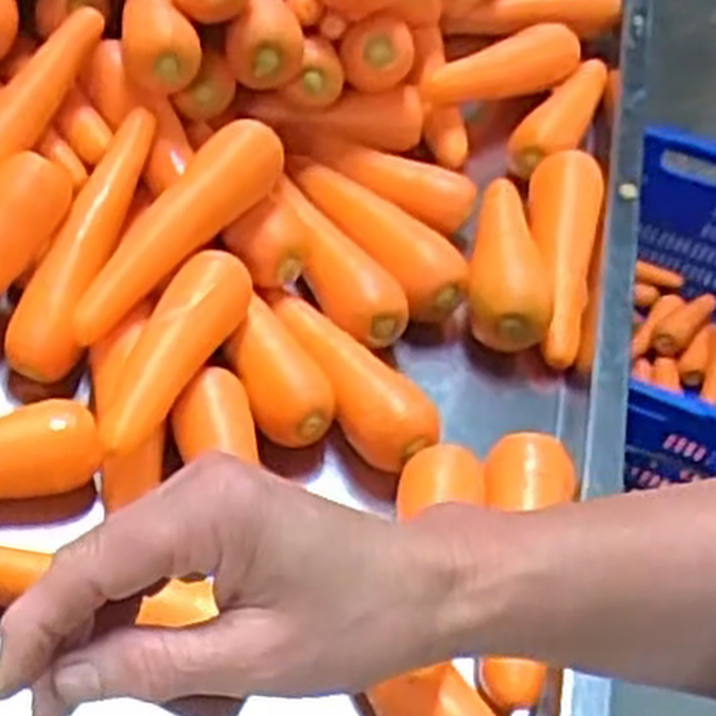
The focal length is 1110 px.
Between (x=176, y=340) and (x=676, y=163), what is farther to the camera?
(x=676, y=163)

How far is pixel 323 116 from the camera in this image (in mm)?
839

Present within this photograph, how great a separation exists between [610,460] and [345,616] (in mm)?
383

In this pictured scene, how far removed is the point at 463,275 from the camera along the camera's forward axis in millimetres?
722

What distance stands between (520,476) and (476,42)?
1.783ft

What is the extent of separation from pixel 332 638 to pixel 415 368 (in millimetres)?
422

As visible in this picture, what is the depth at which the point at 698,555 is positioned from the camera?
1.188ft

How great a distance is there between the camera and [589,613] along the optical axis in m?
0.344

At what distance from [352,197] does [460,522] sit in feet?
1.424

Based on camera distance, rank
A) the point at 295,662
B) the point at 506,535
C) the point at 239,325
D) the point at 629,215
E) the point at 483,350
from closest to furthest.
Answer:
the point at 295,662 < the point at 506,535 < the point at 239,325 < the point at 483,350 < the point at 629,215

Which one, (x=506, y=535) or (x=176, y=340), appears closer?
(x=506, y=535)

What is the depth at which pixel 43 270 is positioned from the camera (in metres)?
0.649

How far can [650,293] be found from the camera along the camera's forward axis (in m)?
2.080

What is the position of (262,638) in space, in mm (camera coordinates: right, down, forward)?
(-26, 77, 301)

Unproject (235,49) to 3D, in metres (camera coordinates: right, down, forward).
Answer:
(-0.080, -0.197, 0.720)

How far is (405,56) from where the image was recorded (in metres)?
0.813

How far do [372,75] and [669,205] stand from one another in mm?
1281

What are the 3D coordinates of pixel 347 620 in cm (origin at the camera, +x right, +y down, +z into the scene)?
(-0.3, 7.3, 31.0)

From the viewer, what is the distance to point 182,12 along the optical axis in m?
0.695

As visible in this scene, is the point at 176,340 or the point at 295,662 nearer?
the point at 295,662

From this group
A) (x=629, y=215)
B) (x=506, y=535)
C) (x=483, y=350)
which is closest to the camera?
(x=506, y=535)

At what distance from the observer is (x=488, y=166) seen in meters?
0.935

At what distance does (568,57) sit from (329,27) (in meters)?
0.277
